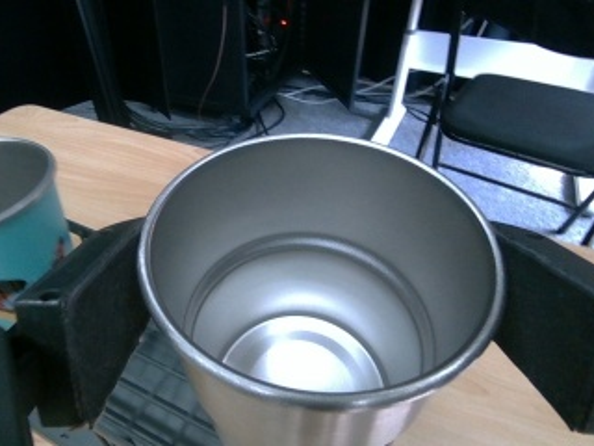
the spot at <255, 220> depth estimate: 117 millimetres
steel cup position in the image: <322, 298>
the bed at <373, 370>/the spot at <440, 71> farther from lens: not visible
